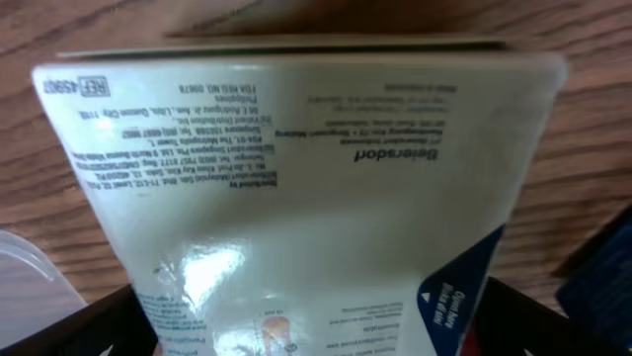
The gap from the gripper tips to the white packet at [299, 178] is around 52 millimetres.
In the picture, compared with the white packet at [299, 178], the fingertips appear lower.
